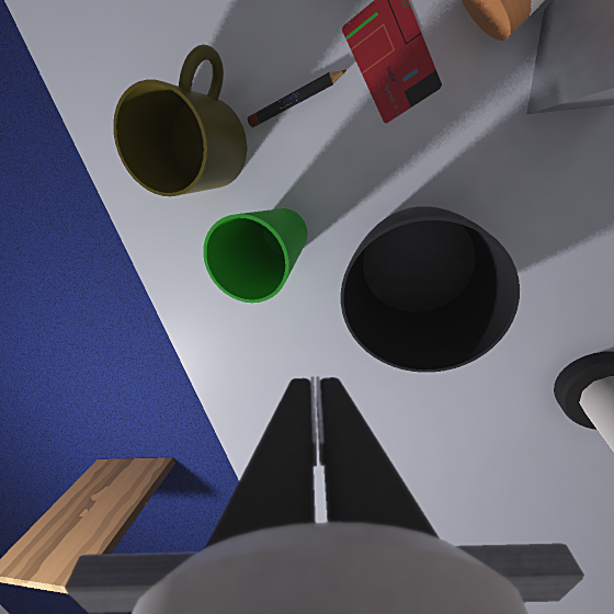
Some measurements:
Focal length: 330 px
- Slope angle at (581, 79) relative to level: 90 deg
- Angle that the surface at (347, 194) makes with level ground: 0 deg
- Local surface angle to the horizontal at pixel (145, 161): 90 deg
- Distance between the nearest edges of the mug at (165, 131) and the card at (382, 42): 107 mm
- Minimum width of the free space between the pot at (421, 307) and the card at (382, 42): 79 mm
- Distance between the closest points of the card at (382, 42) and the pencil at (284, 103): 11 mm
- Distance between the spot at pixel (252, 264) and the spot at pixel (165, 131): 166 mm
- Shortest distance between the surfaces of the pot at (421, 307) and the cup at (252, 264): 44 mm
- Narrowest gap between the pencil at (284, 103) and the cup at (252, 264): 80 mm
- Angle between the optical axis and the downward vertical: 28 deg
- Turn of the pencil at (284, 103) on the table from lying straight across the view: 22 deg
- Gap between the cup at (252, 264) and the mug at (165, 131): 42 mm
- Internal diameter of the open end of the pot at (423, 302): 126 mm
